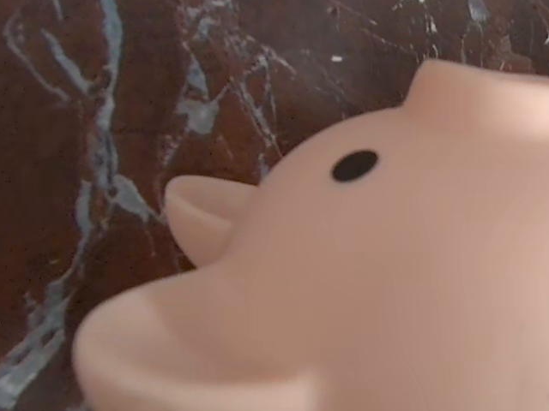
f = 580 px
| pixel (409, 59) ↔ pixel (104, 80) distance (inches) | 3.0 |
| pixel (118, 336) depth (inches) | 3.4 |
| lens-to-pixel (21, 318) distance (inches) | 5.5 |
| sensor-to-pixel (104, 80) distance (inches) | 5.5 |
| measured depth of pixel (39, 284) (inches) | 5.6 |
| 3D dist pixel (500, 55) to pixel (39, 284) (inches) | 5.3 |
